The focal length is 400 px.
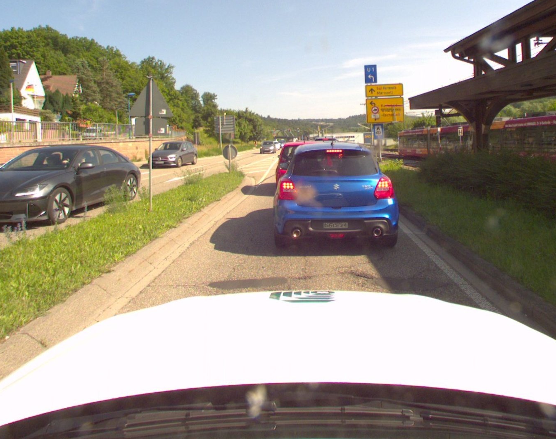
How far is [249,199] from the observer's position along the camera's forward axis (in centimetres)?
1051

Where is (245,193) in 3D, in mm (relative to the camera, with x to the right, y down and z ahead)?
(-910, -788, 11700)

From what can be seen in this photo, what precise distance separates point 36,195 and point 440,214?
7.11 m

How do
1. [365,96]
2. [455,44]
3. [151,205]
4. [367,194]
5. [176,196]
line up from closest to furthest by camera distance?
[367,194] → [151,205] → [176,196] → [455,44] → [365,96]

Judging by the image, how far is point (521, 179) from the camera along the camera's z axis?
22.3ft

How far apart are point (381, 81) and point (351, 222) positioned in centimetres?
1518

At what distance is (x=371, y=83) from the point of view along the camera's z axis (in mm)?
18194

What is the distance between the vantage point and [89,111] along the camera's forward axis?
64782 millimetres

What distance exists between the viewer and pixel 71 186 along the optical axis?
8.20 meters

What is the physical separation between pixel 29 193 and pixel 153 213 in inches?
91.4

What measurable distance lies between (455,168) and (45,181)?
8947 millimetres

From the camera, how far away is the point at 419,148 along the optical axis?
4270cm

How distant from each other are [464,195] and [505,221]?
3.28 m

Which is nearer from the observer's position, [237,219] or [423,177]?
[237,219]

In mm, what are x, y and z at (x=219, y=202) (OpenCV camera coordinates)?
(-1317, -416, 9271)

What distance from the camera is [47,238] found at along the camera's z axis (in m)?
5.93

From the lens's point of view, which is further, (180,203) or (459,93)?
(459,93)

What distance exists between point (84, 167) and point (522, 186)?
28.9 feet

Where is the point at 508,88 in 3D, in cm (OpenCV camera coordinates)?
(569, -314, 918)

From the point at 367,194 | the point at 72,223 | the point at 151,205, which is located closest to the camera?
the point at 367,194

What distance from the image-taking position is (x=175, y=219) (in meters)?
7.21

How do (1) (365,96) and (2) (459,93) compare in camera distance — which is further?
(1) (365,96)

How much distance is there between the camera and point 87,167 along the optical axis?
8721 millimetres
